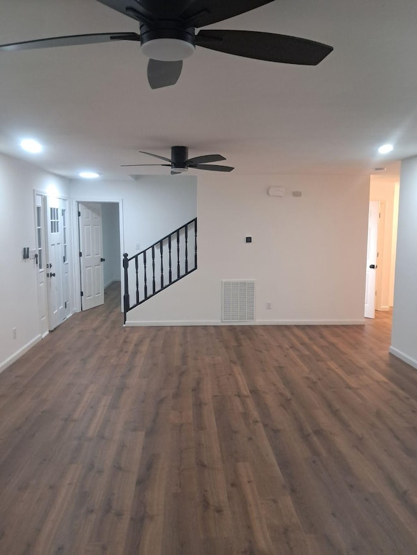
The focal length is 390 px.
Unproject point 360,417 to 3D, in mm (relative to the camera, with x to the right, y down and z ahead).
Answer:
(1315, 1211, 3389)

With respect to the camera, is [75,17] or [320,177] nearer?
[75,17]

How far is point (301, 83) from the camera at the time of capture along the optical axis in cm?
226

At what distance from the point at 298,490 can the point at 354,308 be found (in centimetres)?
462

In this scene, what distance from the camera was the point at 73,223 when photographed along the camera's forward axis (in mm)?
7090

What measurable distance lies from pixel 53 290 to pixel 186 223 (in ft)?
8.41

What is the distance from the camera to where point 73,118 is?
119 inches

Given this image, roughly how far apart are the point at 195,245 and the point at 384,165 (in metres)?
3.08

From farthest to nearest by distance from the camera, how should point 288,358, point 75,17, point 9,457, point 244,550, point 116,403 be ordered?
point 288,358
point 116,403
point 9,457
point 244,550
point 75,17

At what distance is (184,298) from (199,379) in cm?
239

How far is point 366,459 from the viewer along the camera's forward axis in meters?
2.77

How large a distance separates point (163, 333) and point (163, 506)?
3805mm

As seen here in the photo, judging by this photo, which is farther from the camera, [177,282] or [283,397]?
[177,282]

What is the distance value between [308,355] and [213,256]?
89.7 inches

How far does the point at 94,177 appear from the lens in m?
6.64

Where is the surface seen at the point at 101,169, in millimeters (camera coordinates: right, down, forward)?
(-1569, -1593, 5773)

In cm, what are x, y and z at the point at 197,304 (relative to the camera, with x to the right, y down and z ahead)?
(-18, 44, 650)

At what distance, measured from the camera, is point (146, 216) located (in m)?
7.26

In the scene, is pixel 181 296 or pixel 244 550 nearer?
pixel 244 550

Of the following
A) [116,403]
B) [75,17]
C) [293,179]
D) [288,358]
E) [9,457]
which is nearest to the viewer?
[75,17]

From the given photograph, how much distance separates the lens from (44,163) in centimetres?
523

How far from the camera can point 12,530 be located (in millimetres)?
2098

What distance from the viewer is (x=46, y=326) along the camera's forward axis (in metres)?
5.93
